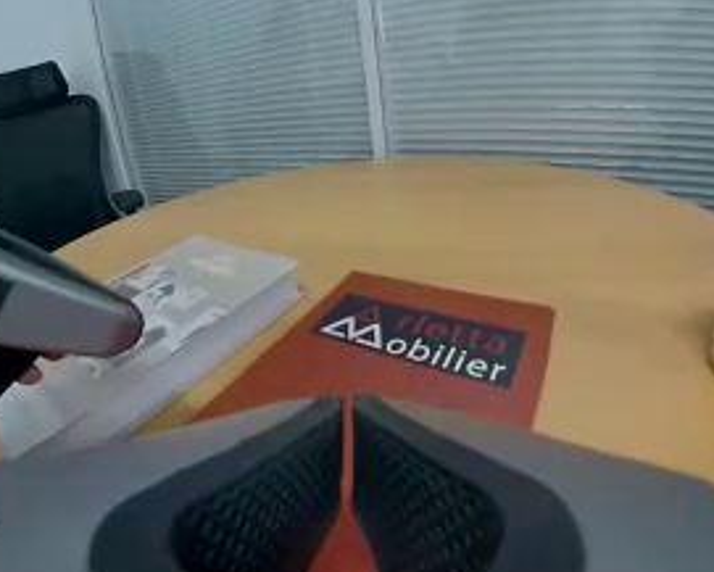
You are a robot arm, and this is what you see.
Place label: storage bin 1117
Question: Let me know the depth of the spot at x=346, y=325. Give it in centimeters.
Answer: Approximately 28.2 centimetres.

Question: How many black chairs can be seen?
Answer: One black chair.

Question: closest to cam between the spot at x=583, y=275 and the red book @ x=407, y=330?
Answer: The red book @ x=407, y=330.

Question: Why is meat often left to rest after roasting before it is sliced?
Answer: Resting helps the meat hold on to its juices when it is cut.

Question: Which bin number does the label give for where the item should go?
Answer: The label says the item should go in storage bin 1117.

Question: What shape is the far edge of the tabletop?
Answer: The far edge of the tabletop is curved.

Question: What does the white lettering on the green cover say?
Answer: The cover with white lettering is red, not green, and the white lettering reads "Mobilier".

